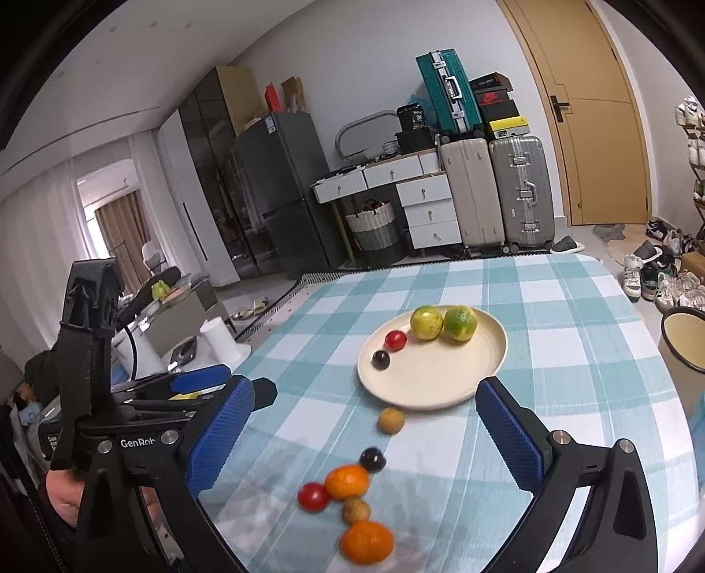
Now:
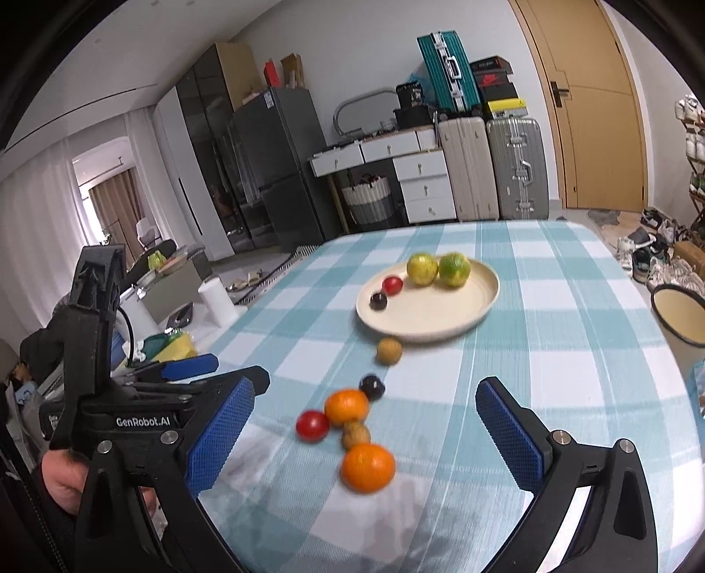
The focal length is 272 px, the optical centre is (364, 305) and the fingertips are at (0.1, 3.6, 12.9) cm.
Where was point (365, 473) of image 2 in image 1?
[364, 548]
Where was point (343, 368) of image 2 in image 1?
[344, 434]
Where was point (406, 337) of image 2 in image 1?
[409, 407]
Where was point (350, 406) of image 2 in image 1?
[350, 483]
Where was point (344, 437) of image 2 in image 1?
[344, 513]
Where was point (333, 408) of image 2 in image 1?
[333, 485]
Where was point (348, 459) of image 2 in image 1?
[347, 535]
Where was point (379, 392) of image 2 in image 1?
[379, 465]
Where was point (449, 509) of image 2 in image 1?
out of view
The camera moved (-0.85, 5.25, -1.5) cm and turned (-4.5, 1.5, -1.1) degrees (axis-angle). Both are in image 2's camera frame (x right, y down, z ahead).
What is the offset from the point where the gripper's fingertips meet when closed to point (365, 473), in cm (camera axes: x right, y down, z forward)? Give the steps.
Match in image 1: (364, 548)
Lens distortion: too large to triangulate
Depth ≈ 17.4 cm
Right of the camera ≈ 0.1 cm
Down from the camera ≈ 12.5 cm
From the fingertips = (right, down, depth) - fingertips = (0.1, 12.5, 17.4) - (0.1, 3.6, 12.9) = (0.0, 8.9, 4.5) cm
Between the fingers? no
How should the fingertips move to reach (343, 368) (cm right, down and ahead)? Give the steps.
Match in image 1: (344, 434)
Lens distortion: too large to triangulate
Depth ≈ 32.1 cm
Right of the camera ≈ -2.6 cm
Down from the camera ≈ 7.6 cm
From the fingertips = (right, down, depth) - fingertips = (-2.6, 7.6, 32.1) - (0.1, 3.6, 12.9) = (-2.7, 4.0, 19.2) cm
Between the fingers? no
